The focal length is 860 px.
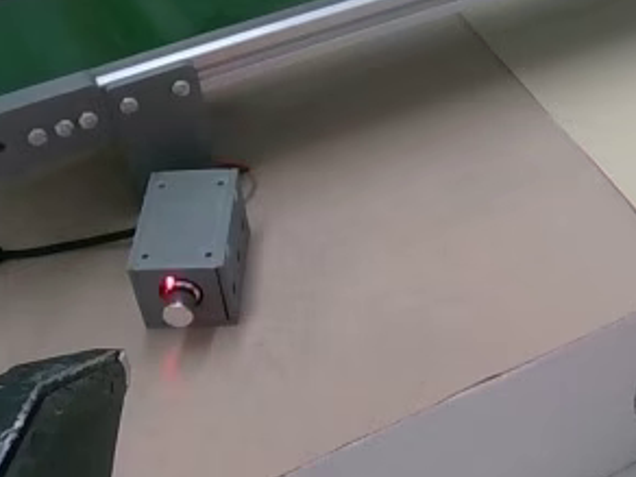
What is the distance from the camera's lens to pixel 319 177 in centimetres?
40.6

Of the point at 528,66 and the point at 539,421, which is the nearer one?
the point at 539,421

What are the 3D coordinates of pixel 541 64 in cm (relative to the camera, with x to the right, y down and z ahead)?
(11.7, -9.0, 46.2)

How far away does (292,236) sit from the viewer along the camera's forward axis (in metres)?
0.377

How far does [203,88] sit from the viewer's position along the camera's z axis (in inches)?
14.95

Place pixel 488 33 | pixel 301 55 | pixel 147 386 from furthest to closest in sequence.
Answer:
pixel 488 33 > pixel 301 55 > pixel 147 386

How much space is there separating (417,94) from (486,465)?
0.257m

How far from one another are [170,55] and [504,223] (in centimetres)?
15.7

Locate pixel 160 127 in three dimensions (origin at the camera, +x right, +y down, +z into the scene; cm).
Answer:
(-6.7, -4.6, 37.5)

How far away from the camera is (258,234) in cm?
38.0

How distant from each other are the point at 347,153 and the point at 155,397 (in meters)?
0.158

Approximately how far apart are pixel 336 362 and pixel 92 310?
4.14 inches

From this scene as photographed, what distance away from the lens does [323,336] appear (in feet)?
1.097

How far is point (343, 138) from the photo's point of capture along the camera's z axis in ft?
1.397

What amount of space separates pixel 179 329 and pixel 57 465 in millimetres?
268

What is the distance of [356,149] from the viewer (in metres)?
0.419

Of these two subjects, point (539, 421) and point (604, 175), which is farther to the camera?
point (604, 175)

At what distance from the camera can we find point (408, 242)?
371 mm

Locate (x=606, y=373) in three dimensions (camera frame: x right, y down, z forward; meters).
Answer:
(0.078, 0.036, 0.230)

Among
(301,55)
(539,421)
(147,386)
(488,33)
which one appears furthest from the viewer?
(488,33)

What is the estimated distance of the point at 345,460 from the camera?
0.199 m

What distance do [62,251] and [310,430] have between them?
148 millimetres
